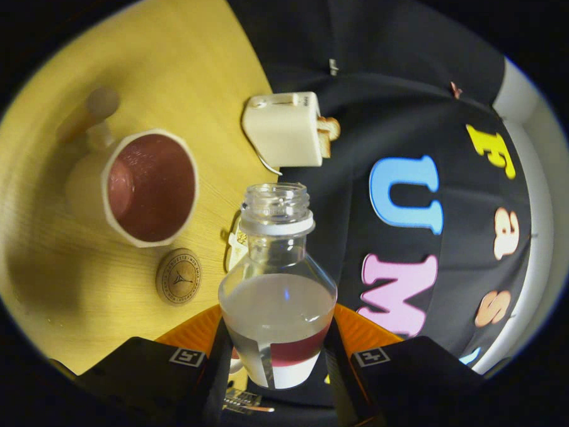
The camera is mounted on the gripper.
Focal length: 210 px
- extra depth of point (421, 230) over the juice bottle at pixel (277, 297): 52.9 cm.
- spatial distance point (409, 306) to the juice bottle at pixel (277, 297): 72.2 cm.
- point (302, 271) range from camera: 9.1 cm.
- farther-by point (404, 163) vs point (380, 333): 59.8 cm.
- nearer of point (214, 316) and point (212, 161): Point (214, 316).
